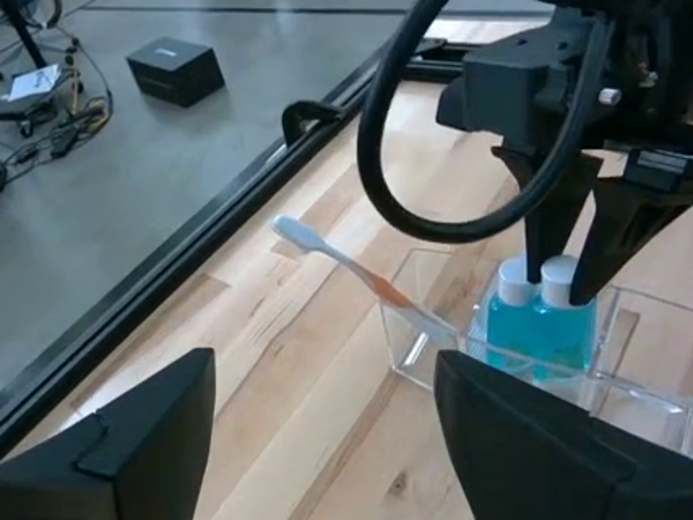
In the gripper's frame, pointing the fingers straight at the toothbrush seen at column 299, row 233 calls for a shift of 1 mm to the right and 21 mm down.
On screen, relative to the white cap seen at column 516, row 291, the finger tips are lower.
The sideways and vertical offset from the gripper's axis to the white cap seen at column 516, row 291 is 127 mm to the right and 55 mm down.
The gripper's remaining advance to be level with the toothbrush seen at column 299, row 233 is 185 mm.
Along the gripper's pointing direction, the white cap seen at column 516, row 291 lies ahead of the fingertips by 185 mm.
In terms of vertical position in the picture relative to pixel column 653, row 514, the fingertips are further up.
